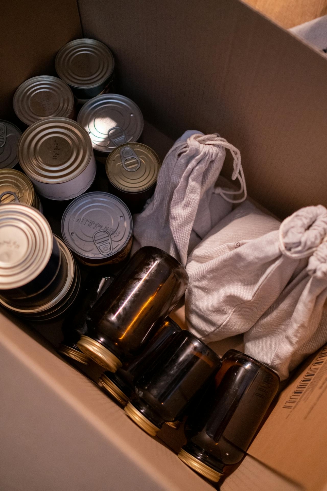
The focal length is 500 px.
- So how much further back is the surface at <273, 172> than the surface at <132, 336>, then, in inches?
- 3.3 inches
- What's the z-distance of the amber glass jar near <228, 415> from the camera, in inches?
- 20.2 inches
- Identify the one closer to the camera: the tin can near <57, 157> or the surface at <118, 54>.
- the tin can near <57, 157>
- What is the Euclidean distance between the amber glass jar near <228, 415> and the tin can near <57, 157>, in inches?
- 12.9 inches
